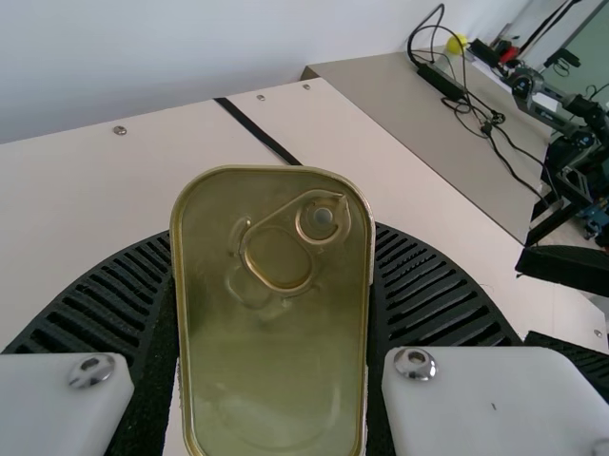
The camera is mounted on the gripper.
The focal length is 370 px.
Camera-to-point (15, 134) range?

About 16.3 inches.

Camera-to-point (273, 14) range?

About 24.0 inches.

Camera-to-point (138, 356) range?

About 3.1 inches.

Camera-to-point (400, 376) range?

About 2.5 inches.

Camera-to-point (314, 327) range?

About 4.3 inches.

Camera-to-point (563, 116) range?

About 48.3 inches.

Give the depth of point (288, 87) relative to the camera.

About 26.4 inches.

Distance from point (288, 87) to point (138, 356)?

About 25.6 inches.

